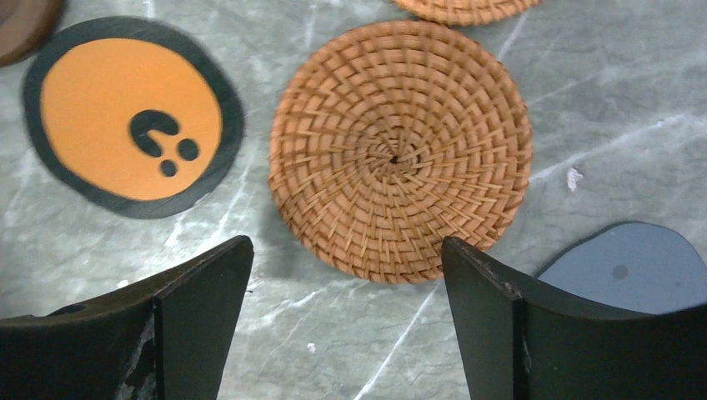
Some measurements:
<question>I'd like the distance from the camera to the spot at (376, 179).</question>
<answer>151 mm</answer>
<question>I'd like the distance from the camera to the spot at (463, 323).</question>
<answer>119 mm</answer>
<question>I'd like the distance from the camera to the spot at (506, 366).</question>
<answer>84 mm</answer>
<question>I'd like the distance from the camera to the spot at (219, 161).</question>
<answer>154 mm</answer>
